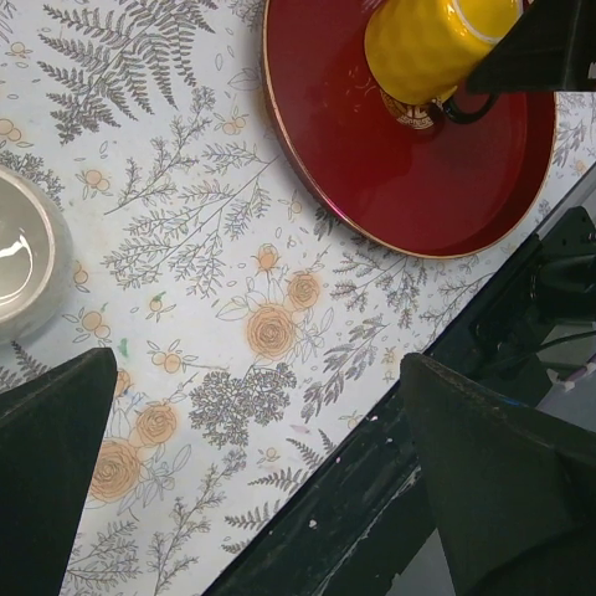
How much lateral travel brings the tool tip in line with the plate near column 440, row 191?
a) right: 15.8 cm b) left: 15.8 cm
a
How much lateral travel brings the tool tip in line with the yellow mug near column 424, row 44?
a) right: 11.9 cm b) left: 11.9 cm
a
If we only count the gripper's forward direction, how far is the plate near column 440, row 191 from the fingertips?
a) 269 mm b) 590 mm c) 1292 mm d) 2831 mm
a
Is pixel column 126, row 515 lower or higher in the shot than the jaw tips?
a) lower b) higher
a
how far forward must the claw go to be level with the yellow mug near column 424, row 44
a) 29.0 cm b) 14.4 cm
a
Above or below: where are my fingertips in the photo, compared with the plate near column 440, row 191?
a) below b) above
a
